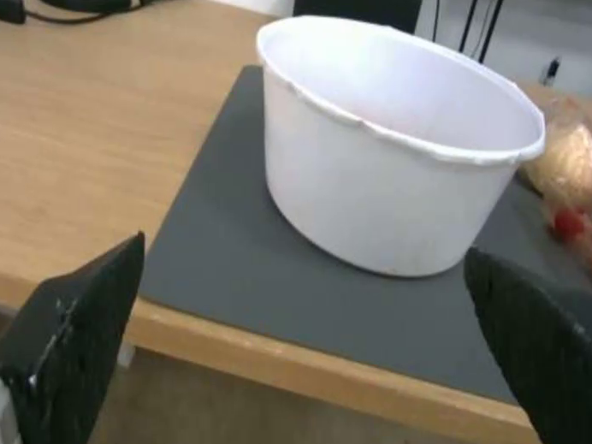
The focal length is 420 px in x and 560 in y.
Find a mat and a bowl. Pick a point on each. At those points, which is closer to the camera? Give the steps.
Mat: pixel (271, 293), depth ≈ 29.4 cm
Bowl: pixel (392, 155), depth ≈ 26.1 cm
Compare the depths: 26.1 < 29.4
Answer: bowl
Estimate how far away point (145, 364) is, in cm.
121.1
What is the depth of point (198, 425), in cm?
109.8
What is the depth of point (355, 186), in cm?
28.3
